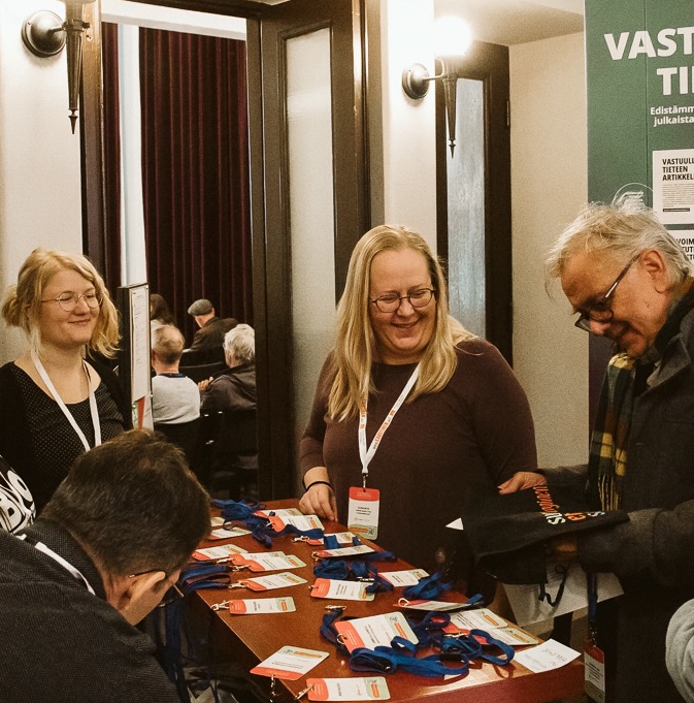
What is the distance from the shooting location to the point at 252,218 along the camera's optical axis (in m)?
4.36

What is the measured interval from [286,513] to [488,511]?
69 cm

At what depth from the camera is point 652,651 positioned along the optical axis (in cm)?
190

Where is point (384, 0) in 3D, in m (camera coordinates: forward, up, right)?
(3.79, 1.31, 0.14)

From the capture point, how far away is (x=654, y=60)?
10.4ft

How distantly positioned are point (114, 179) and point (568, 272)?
594 cm

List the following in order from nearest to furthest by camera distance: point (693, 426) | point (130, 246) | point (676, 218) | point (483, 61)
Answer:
1. point (693, 426)
2. point (676, 218)
3. point (483, 61)
4. point (130, 246)

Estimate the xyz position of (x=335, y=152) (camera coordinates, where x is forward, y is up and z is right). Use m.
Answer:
(3.99, 0.78, -0.04)

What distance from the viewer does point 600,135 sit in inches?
128

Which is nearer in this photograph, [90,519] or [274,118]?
[90,519]

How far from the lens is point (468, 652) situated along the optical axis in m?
1.68

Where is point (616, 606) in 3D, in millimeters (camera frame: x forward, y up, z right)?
(2004, -494, 523)

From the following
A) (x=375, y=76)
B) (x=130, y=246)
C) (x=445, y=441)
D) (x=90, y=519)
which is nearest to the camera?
(x=90, y=519)

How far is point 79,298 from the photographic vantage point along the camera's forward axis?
2.78 m

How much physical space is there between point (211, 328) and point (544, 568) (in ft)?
16.1

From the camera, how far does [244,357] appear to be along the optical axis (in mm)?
5845

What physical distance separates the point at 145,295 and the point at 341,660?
1417mm

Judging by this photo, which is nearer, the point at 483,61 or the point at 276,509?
the point at 276,509

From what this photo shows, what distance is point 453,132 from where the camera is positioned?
4206 millimetres

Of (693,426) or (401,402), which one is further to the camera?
(401,402)

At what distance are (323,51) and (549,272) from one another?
2193 millimetres

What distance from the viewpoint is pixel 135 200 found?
777cm

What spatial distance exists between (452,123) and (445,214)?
0.60 meters
